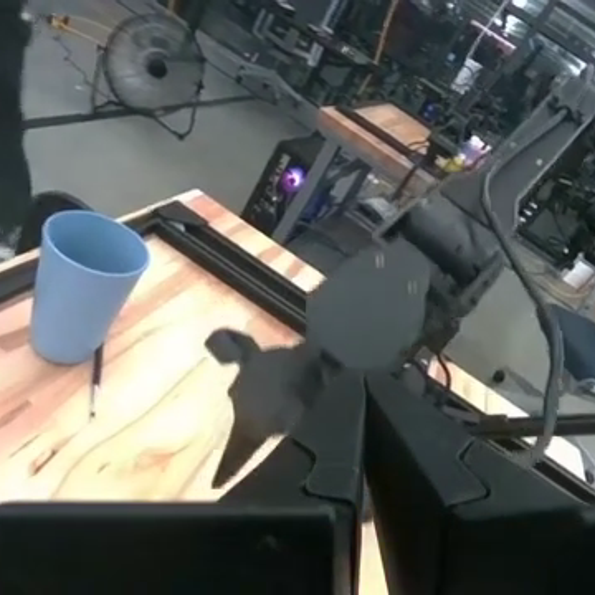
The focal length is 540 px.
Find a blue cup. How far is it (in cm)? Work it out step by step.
Position in the image: (93, 250)
Endpoints: (80, 361), (99, 214)
Span in the image = sqrt((99 - 80)**2 + (361 - 214)**2) = 148 px
Actual span ~ 13.4 cm
Depth = focal length * actual span / span in the image = 540 * 13.4 / 148 = 48.9 cm
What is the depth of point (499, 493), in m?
0.060
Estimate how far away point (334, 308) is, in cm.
30.6
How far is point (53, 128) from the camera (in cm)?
255.1
